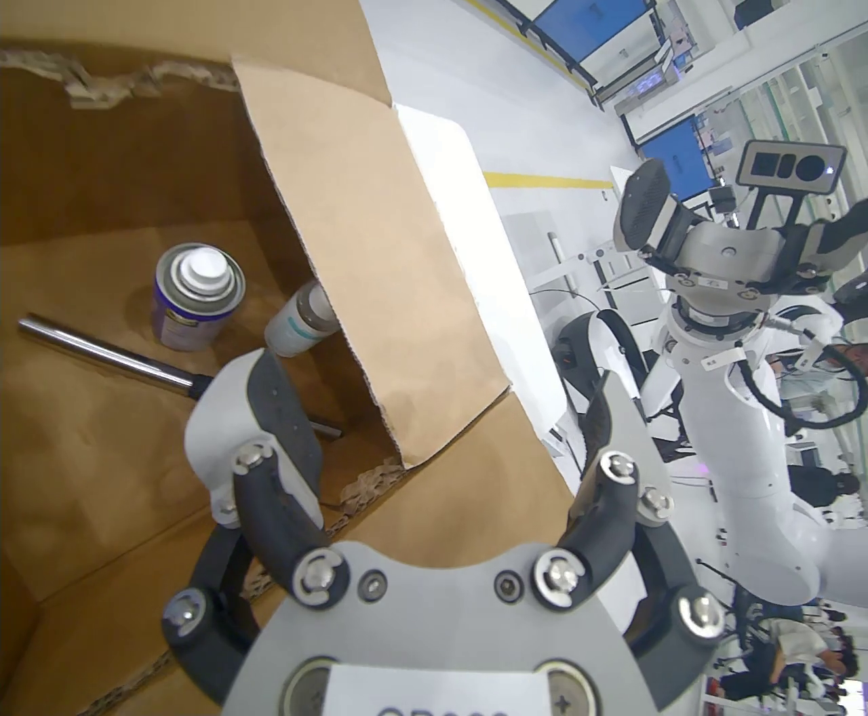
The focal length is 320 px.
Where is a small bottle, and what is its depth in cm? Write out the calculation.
Pixel: (306, 319)
Edge pixels: (287, 303), (313, 345)
Span in the image = √((313 - 287)² + (345 - 303)²) = 49 px
Actual span ≈ 3.6 cm
Distance from the camera = focal length · actual span / span in the image = 320 · 3.6 / 49 = 23.5 cm
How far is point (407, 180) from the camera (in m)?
0.23
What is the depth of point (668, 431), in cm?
252.2
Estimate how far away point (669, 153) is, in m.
4.88
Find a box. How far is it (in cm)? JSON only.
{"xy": [296, 172], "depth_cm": 16.4}
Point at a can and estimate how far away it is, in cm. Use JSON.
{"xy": [197, 282], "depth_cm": 16.7}
